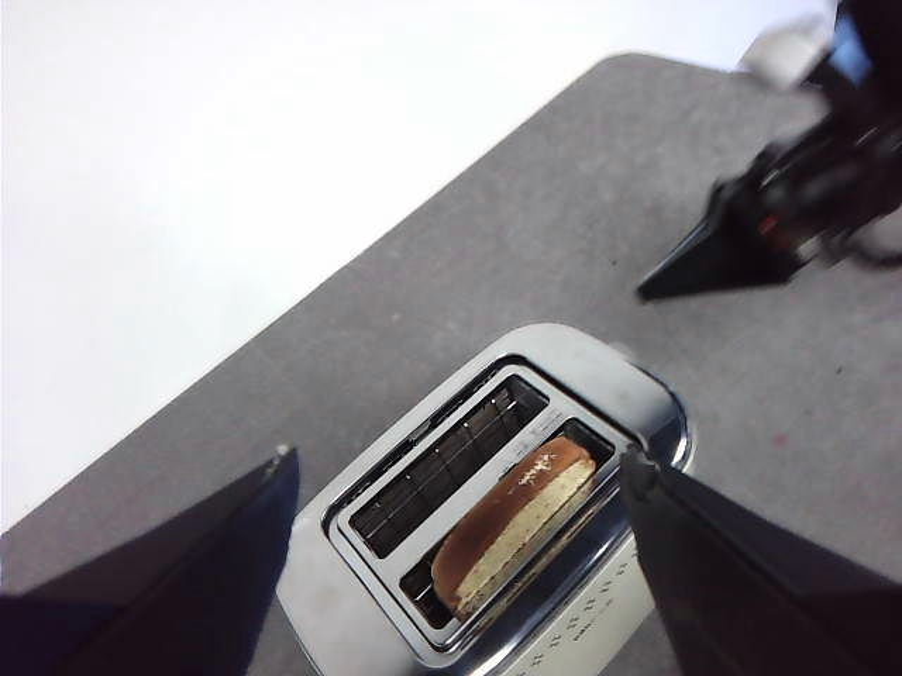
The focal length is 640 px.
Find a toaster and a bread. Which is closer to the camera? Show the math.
Toaster: pixel (364, 611), depth ≈ 34.6 cm
Bread: pixel (486, 545), depth ≈ 31.0 cm
Compare the depths: 31.0 < 34.6
Closer: bread
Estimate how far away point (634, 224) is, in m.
0.749
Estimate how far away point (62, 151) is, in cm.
56.2
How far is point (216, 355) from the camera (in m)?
0.769
